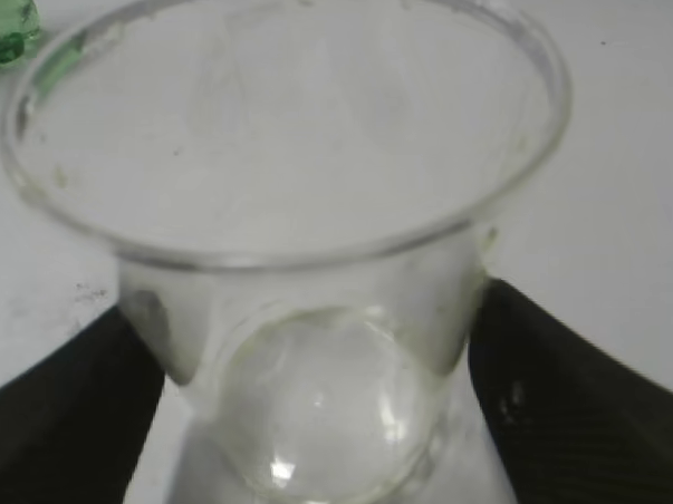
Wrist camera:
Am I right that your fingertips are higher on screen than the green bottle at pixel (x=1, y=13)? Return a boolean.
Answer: False
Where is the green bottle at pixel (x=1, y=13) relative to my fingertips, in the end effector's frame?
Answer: Left: 145 millimeters; up: 53 millimeters; forward: 178 millimeters
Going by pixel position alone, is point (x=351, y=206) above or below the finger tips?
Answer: Above
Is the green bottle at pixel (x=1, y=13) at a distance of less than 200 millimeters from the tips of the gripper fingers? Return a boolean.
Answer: False
